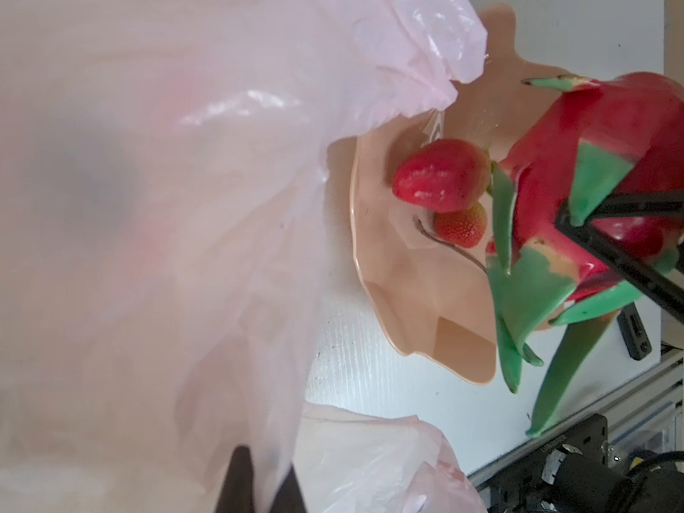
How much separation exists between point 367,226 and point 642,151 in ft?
0.54

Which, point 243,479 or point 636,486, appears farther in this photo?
point 636,486

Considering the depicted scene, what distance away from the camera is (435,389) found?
413 mm

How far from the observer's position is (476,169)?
12.16 inches

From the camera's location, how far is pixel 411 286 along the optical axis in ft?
1.18

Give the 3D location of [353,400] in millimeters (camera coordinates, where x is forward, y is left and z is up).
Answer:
(358, -5, -109)

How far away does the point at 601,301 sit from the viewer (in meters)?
0.26

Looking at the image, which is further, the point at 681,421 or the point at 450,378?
the point at 681,421

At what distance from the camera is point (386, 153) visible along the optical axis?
34.0cm

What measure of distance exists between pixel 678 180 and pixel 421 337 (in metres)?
0.17

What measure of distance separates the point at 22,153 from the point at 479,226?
0.31 m

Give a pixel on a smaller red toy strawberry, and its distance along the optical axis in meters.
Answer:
(462, 226), 0.346 meters

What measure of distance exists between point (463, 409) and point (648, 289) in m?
0.24

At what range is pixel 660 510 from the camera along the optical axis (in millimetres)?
443

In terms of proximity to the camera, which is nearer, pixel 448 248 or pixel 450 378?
pixel 448 248

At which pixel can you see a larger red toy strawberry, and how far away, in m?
(440, 178), 0.310 m

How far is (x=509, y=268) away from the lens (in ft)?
0.88

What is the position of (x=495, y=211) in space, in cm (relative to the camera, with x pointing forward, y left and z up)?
(27.5, -8.9, 2.6)

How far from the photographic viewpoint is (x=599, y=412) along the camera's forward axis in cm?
58.1
